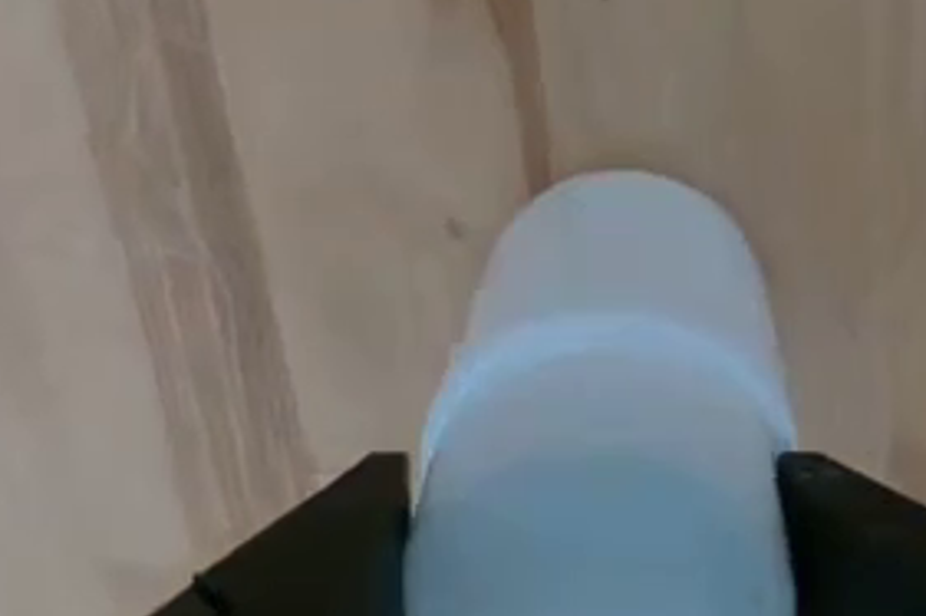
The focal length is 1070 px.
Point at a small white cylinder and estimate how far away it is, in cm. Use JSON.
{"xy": [601, 597], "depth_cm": 9.0}
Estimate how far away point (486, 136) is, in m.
0.146
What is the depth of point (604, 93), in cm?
14.1
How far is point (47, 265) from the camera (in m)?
0.170
